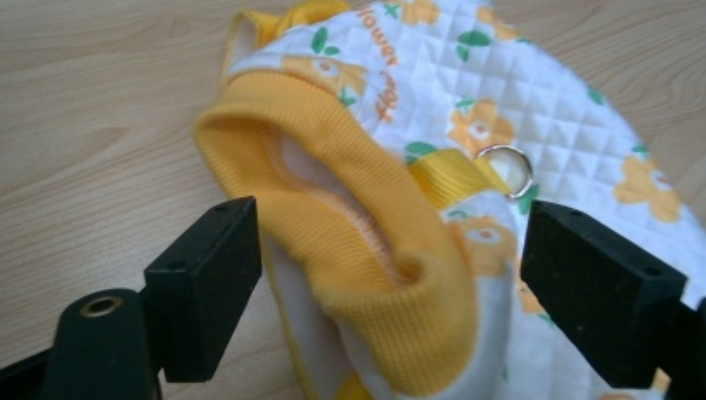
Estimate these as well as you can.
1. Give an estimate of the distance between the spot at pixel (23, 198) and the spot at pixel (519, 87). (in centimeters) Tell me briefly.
~20.5 cm
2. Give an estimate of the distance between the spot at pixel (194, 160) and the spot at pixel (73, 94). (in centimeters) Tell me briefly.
~6.7 cm
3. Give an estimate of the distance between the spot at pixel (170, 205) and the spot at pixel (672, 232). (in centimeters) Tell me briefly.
~18.4 cm
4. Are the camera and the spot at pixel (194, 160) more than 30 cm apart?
No.
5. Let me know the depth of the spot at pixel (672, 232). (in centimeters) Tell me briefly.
About 12.9 cm from the camera.
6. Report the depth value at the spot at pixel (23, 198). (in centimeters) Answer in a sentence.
That's 14.3 cm.
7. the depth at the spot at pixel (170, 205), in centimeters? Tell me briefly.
Close to 14.8 cm.
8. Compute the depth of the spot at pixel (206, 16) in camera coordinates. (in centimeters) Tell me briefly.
About 20.2 cm from the camera.
